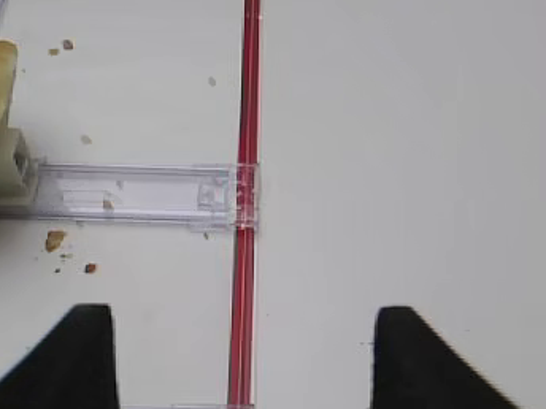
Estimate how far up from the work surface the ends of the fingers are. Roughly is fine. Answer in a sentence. The drop is 224 mm.
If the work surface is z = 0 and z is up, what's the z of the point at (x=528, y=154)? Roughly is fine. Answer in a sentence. It's 0 mm up.
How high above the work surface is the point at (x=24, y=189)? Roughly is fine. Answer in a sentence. Its height is 16 mm.
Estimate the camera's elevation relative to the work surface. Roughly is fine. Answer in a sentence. It's 338 mm up.
